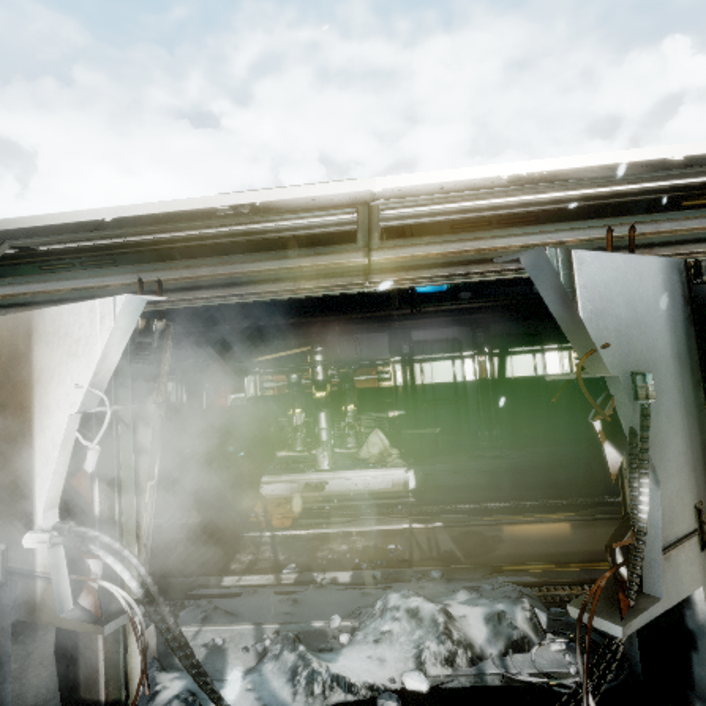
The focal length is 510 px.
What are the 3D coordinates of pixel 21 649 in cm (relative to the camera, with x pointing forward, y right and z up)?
(344, -208, -184)

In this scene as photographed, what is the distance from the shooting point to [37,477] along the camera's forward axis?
10.6 feet

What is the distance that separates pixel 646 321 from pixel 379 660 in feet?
9.78

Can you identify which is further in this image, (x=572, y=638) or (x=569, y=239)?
(x=572, y=638)

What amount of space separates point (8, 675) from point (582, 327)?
13.1ft

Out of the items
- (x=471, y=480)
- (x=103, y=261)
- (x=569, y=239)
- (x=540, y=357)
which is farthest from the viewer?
(x=540, y=357)

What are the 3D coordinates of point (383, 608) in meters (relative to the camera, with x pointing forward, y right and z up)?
(4.27, 0.24, -2.02)

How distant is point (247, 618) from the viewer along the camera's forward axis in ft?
18.3

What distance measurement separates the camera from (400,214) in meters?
4.92

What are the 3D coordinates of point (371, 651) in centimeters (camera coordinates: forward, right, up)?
(396, 14, -217)

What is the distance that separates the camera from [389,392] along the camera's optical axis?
12.0 metres

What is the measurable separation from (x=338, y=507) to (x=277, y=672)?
5.39 m

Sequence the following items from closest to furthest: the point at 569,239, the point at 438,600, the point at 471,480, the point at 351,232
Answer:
the point at 569,239, the point at 438,600, the point at 351,232, the point at 471,480

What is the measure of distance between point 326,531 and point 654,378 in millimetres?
6240

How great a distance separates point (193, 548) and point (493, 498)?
4.95 m

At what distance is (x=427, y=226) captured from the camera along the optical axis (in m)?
8.10

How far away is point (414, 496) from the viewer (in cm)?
948

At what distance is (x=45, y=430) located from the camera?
126 inches

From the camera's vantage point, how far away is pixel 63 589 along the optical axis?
10.6 feet

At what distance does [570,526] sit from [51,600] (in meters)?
6.55

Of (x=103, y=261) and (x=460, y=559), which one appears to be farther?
(x=103, y=261)

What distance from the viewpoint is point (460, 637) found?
3927 mm

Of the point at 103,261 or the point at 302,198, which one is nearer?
the point at 302,198
